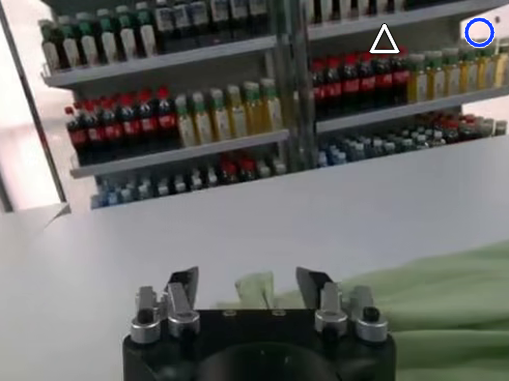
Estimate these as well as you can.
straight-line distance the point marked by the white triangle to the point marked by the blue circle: 0.5 m.
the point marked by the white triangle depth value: 1.7 m.
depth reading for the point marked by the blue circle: 1.8 m.
